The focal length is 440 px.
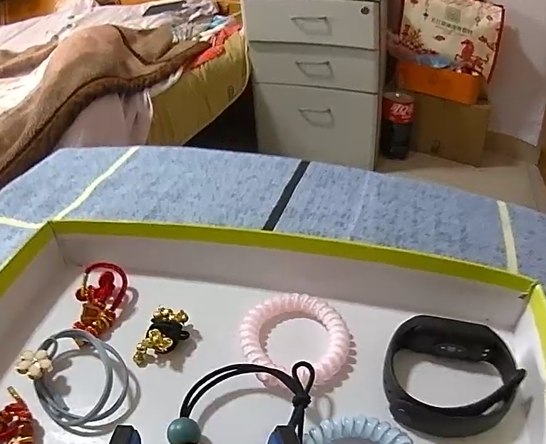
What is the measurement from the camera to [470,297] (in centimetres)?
20.5

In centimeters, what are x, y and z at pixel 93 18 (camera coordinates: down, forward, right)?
(-82.2, 147.0, -63.4)

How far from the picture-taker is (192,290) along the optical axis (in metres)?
0.231

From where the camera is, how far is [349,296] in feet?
0.726

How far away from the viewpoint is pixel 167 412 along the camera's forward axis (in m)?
0.168

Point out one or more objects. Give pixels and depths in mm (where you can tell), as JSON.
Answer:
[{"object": "gold-black clip", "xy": [163, 336], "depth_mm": 192}, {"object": "black wristband", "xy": [454, 375], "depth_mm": 182}, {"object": "pink coil tie", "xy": [297, 336]}, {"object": "flower", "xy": [83, 382], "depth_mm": 180}]

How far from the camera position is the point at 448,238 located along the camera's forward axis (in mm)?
264

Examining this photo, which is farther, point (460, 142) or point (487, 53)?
point (460, 142)

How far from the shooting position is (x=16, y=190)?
1.129 ft

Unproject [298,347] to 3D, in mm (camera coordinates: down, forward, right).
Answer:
(57, 197, 12)

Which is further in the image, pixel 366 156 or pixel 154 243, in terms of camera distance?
pixel 366 156

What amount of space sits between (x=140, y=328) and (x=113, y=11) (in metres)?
1.647

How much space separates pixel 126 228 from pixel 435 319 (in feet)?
0.548

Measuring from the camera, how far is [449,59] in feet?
4.421

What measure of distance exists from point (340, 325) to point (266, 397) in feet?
0.161

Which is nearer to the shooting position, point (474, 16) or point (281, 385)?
point (281, 385)

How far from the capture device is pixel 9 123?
0.693 metres

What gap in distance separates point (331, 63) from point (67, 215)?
3.525ft
